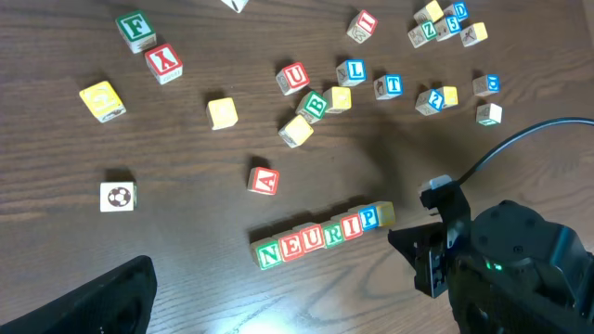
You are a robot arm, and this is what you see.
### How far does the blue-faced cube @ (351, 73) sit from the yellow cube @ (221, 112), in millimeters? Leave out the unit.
197

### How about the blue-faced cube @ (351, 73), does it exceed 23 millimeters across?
Yes.

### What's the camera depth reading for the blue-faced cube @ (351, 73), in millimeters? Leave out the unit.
436

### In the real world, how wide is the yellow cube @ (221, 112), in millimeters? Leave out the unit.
33

